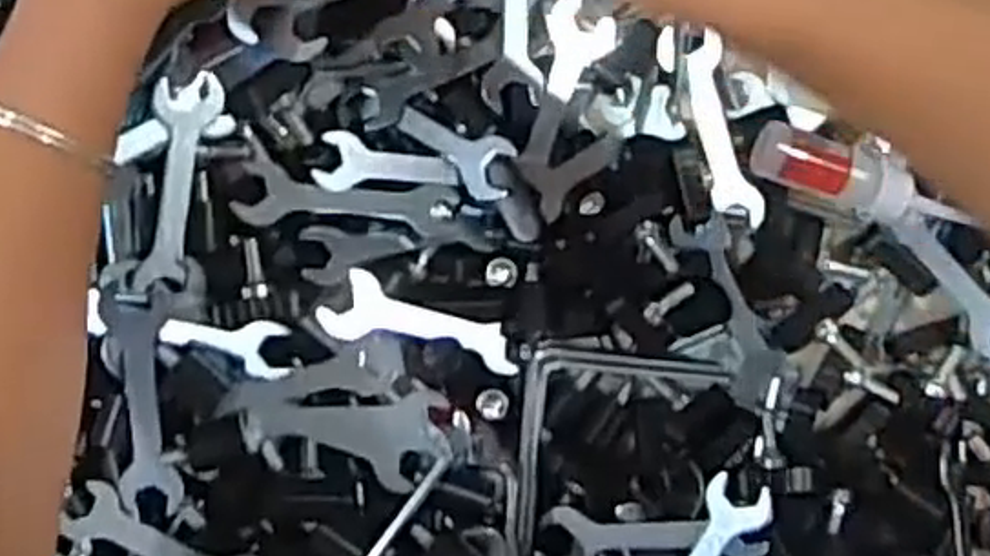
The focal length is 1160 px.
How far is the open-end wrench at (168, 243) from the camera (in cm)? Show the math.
Edges: (199, 71), (175, 283)
Physical span across the view ≈ 8.8 cm
Span in pixels = sqrt((199 - 175)^2 + (283 - 71)^2) = 213 px
Distance = focal length * physical span / span in pixels = 1160 * 8.8 / 213 = 47.9 cm
